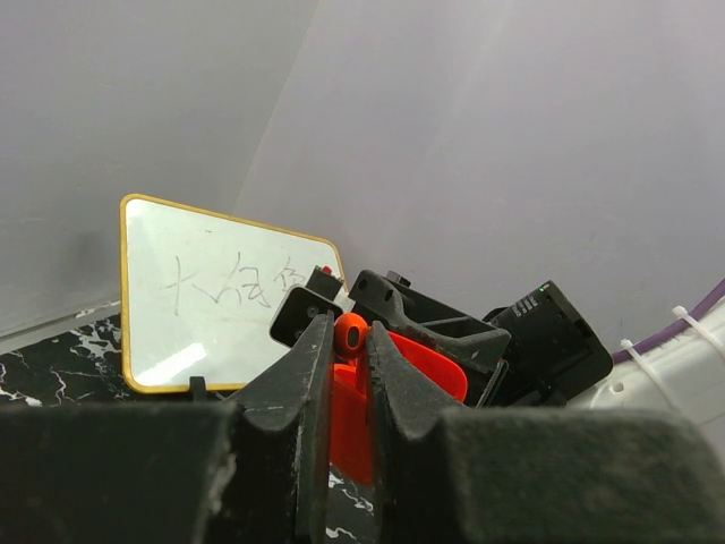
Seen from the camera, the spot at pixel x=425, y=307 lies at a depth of 26 cm.
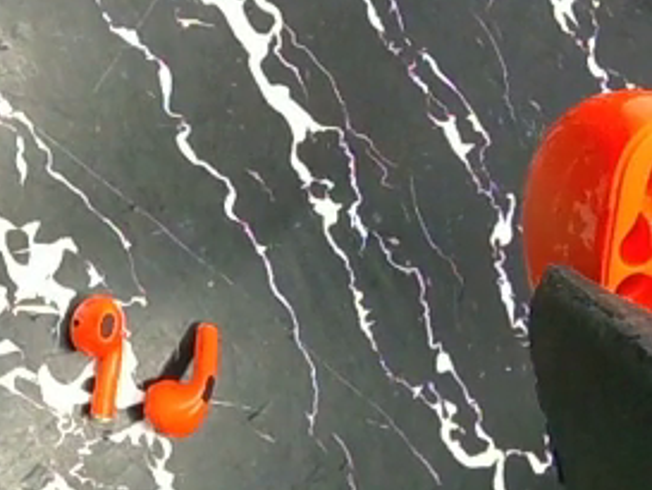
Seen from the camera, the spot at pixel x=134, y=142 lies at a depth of 26 cm.
